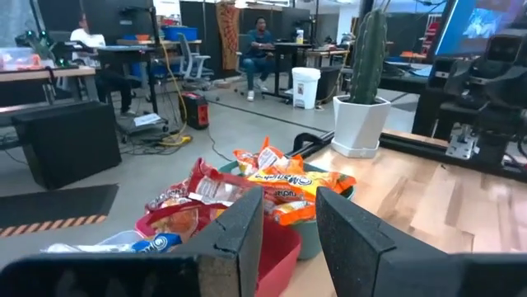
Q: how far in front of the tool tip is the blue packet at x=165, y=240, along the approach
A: approx. 12.5 cm
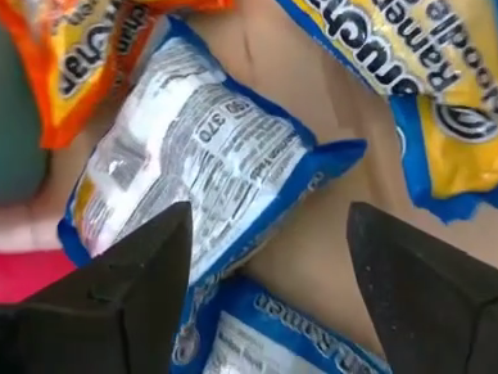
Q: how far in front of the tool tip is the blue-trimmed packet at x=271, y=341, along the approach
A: approx. 3.5 cm
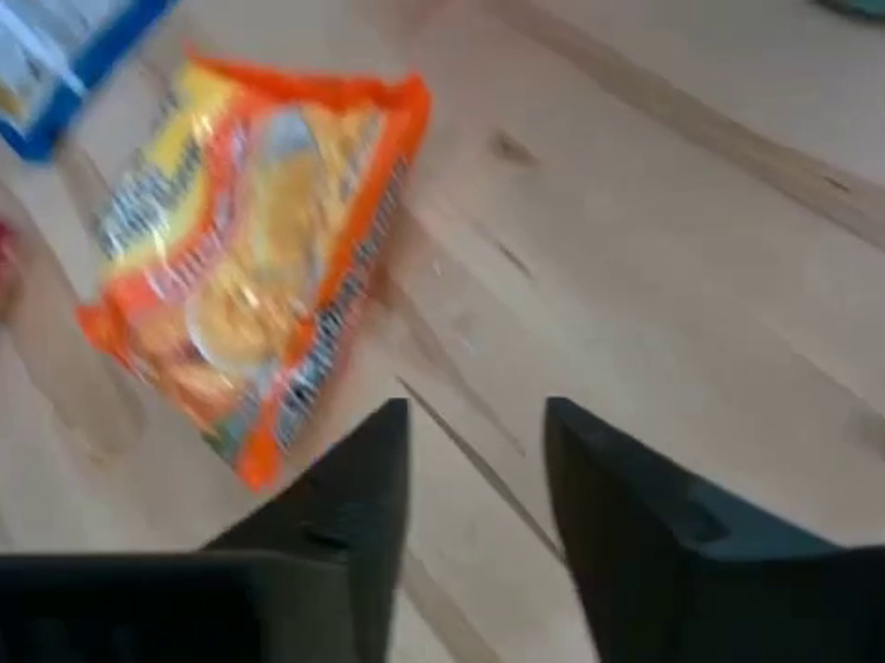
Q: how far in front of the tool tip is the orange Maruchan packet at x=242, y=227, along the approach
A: approx. 10.7 cm
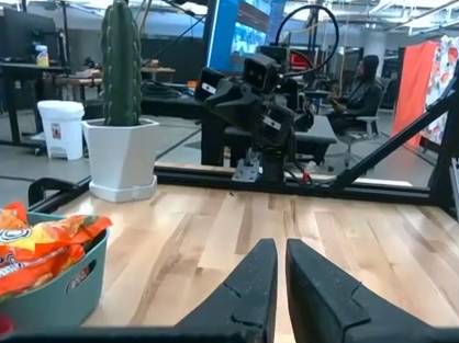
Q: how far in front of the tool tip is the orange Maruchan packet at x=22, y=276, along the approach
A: approx. 12.7 cm
